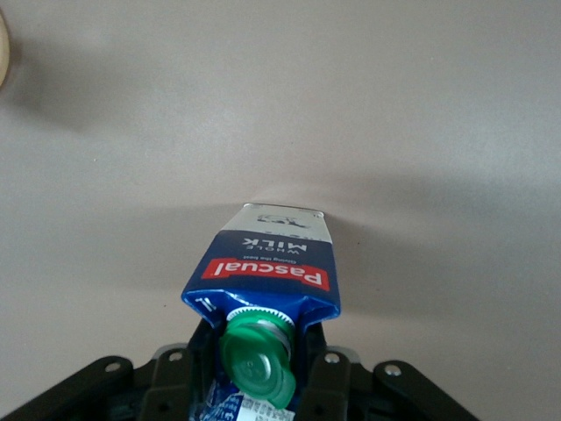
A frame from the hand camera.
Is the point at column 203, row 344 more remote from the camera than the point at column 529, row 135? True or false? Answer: False.
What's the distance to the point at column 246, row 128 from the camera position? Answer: 31.6 centimetres.
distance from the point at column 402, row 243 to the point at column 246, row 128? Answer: 18.3 centimetres.
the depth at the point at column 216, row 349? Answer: 14.4 centimetres.
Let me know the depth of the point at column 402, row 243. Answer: 32.4 centimetres.
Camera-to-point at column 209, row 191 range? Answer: 32.8 centimetres.
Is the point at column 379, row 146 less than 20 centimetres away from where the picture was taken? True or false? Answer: False.
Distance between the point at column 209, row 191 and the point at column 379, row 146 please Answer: 16.6 centimetres.
